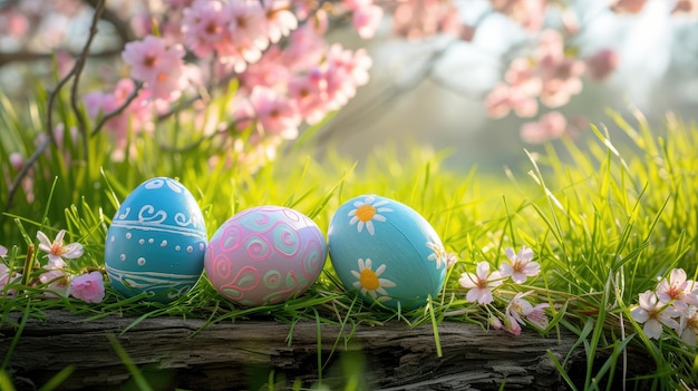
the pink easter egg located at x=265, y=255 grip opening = 0.057 m
